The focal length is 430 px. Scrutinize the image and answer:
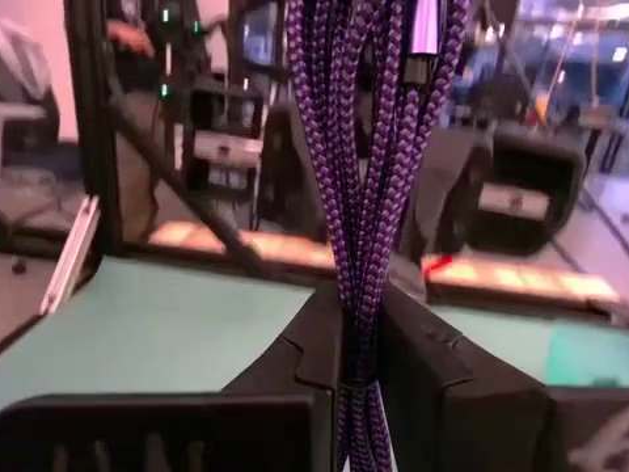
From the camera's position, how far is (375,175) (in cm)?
9.0

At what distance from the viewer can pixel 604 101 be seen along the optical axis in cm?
389.5

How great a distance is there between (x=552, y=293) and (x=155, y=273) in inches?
22.14

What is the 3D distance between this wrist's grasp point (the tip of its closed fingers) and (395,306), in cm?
2.2

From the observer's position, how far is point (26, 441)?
3.7 centimetres

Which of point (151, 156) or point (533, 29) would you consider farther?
point (533, 29)

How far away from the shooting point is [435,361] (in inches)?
2.54

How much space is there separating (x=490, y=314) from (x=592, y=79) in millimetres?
4312

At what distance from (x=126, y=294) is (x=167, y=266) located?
76 millimetres

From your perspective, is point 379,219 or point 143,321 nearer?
point 379,219

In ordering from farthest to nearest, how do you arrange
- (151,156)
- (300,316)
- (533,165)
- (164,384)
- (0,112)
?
(0,112) → (151,156) → (164,384) → (533,165) → (300,316)

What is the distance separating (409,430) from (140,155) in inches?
21.31

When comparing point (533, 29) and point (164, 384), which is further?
point (533, 29)

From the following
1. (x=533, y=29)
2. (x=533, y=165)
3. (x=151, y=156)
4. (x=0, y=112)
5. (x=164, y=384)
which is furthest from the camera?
(x=533, y=29)

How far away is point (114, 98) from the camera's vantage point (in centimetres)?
50.9

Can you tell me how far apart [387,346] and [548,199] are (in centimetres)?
14.8

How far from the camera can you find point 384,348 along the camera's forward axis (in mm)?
78

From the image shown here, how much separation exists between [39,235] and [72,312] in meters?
0.222

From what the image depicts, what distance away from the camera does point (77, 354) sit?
0.433 meters

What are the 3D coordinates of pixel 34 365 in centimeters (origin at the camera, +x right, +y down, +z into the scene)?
(-27.1, 12.5, 41.5)

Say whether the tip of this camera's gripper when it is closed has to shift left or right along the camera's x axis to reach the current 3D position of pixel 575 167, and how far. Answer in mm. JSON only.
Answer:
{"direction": "right", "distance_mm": 100}

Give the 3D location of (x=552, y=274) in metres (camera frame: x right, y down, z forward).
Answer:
(0.384, 0.062, 0.674)

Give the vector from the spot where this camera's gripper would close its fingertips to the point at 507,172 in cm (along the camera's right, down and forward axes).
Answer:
(7.2, -4.5, 7.5)

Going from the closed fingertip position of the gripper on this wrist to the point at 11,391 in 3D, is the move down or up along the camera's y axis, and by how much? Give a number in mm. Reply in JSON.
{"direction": "down", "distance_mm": 121}

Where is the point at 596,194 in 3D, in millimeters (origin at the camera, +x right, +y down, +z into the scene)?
(2699, -394, 3965)

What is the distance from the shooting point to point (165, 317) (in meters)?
0.498

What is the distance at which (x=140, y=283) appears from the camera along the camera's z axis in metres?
0.556
